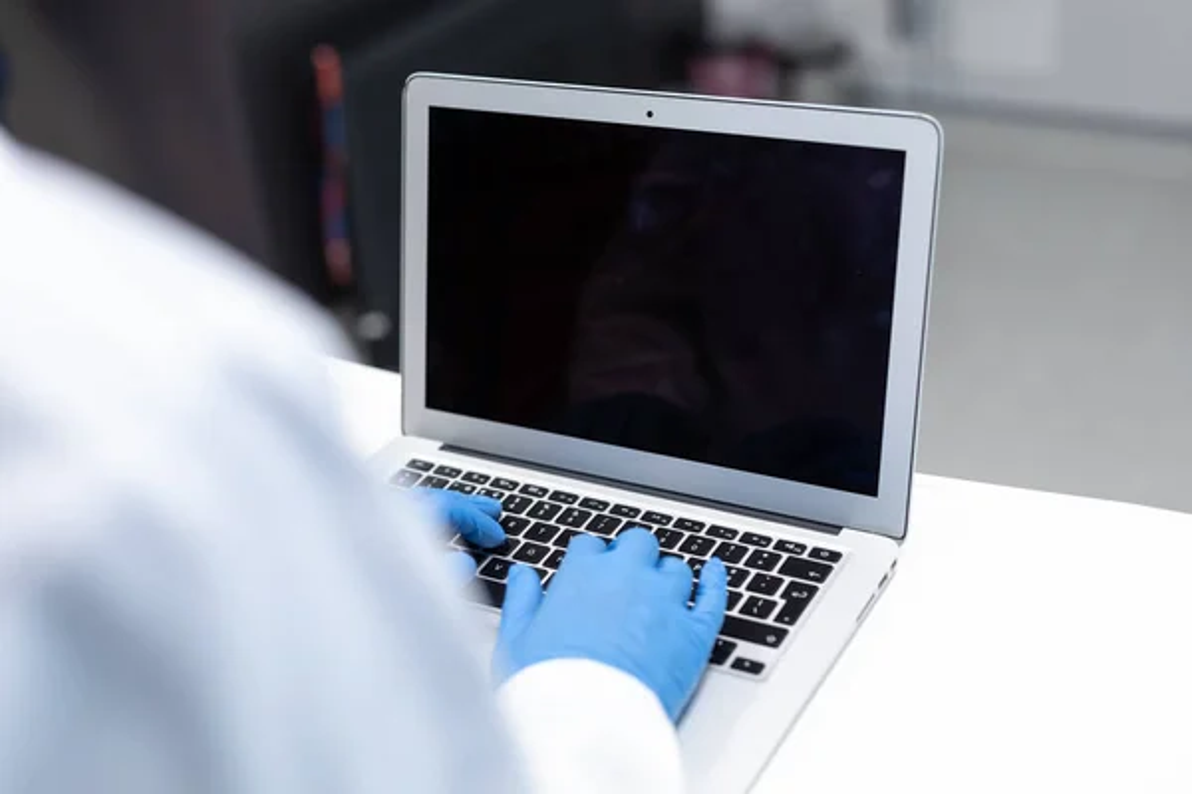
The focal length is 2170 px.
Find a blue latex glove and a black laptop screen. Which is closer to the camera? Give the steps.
Blue latex glove: pixel (616, 616), depth ≈ 107.1 cm
Black laptop screen: pixel (666, 290), depth ≈ 122.0 cm
Depths: 107.1 < 122.0
Closer to the camera: blue latex glove
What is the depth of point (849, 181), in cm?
115.8
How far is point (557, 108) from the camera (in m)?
1.226
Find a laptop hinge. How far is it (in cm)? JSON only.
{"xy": [652, 493], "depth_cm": 125.4}
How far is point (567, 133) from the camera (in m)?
1.231
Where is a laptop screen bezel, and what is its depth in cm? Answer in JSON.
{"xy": [716, 122], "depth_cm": 119.1}
